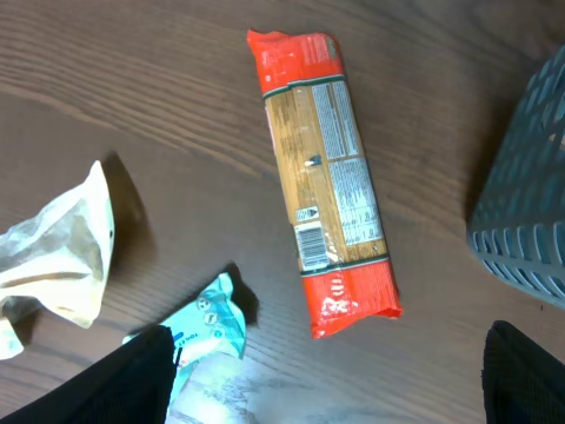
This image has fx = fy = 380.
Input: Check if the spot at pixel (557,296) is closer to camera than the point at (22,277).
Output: Yes.
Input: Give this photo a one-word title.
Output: Tabletop
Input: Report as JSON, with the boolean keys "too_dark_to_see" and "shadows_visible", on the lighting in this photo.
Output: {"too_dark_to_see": false, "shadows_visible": true}
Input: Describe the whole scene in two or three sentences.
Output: A long packet with red ends and a clear, labelled middle lies on a brown wood-grain surface. A crumpled white item and a crumpled light blue item are on the left, and part of a dark container with openings in its side shows at the right. Two black gripper fingers reach in from the bottom corners.
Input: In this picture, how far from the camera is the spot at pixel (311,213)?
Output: Close to 0.367 m.
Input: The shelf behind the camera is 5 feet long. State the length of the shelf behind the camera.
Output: The shelf behind the camera is 5 feet long.
